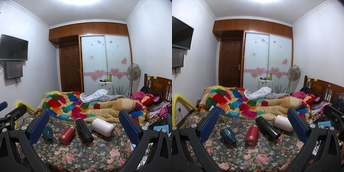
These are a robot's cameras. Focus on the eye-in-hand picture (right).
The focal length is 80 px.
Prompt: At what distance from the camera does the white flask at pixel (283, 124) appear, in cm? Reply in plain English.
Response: The white flask at pixel (283, 124) appears at a camera distance of 43.8 cm.

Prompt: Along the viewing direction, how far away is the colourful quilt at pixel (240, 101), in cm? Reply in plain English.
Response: Measured from the camera, the colourful quilt at pixel (240, 101) is 97.9 cm away.

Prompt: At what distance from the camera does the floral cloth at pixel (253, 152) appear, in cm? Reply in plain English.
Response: The floral cloth at pixel (253, 152) lies at roughly 29.7 cm from the camera.

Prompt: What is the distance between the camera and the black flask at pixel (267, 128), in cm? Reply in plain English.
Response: In this image, the depth of the black flask at pixel (267, 128) is roughly 41.1 cm.

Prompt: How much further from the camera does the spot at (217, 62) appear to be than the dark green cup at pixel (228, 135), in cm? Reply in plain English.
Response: Behind the dark green cup at pixel (228, 135), at a greater camera distance, sits the spot at (217, 62), by 226.2 cm.

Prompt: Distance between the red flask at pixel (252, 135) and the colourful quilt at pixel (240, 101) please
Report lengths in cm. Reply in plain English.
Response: distance from the red flask at pixel (252, 135) to the colourful quilt at pixel (240, 101) is roughly 65.5 cm

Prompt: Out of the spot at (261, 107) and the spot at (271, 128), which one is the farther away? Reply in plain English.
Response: For the spot at (261, 107) versus the spot at (271, 128), the deeper object is the spot at (261, 107).

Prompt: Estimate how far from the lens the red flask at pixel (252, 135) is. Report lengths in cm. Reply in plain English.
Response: From the viewpoint of this photo, the red flask at pixel (252, 135) is 35.5 cm away.

